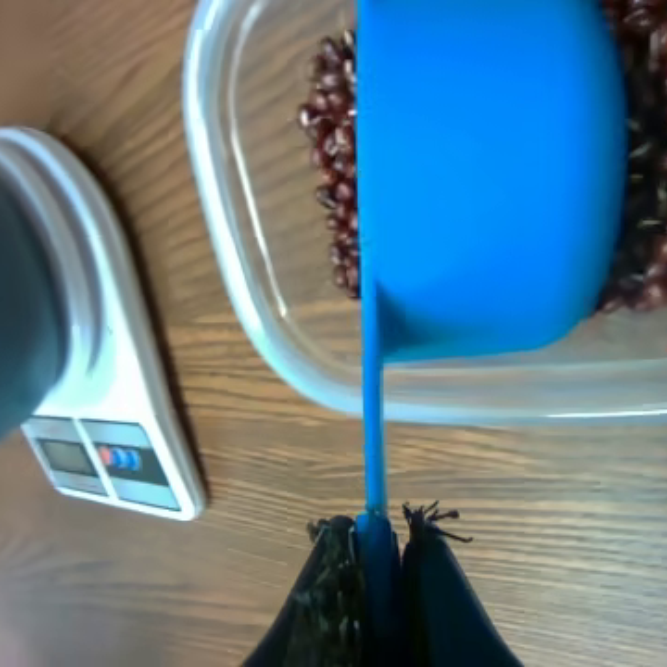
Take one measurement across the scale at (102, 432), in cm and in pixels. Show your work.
True span ≈ 21.7 cm
Edge pixels: (9, 128), (128, 508)
Span in the image = √((128 − 9)² + (508 − 128)²) = 398 px
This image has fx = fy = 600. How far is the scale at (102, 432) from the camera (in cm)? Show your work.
Distance = focal length × true span ÷ span in the image = 600 × 21.7 ÷ 398 = 32.7 cm
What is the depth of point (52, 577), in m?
0.49
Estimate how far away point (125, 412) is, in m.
0.32
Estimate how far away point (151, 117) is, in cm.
27.5
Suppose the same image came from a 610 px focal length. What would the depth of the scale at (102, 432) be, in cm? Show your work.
Distance = focal length × true span ÷ span in the image = 610 × 21.7 ÷ 398 = 33.3 cm
